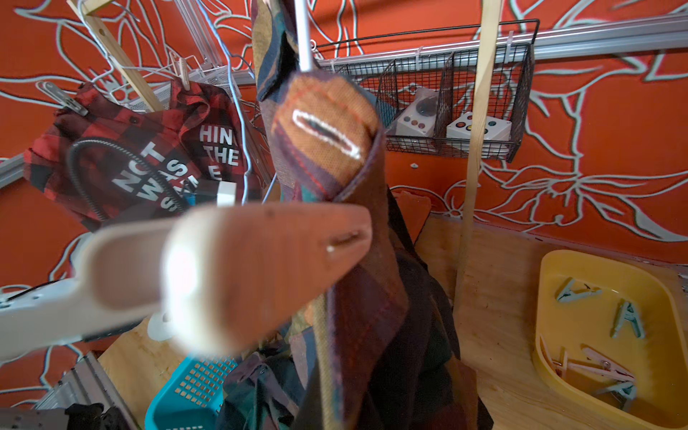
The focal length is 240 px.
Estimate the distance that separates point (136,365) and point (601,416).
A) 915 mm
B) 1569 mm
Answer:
A
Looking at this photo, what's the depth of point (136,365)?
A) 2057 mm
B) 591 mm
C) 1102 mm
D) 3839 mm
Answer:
B
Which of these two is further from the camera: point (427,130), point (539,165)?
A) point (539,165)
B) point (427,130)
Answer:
A
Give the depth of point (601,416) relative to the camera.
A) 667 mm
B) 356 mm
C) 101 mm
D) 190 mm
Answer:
B
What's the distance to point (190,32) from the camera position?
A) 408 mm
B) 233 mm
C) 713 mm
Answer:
C
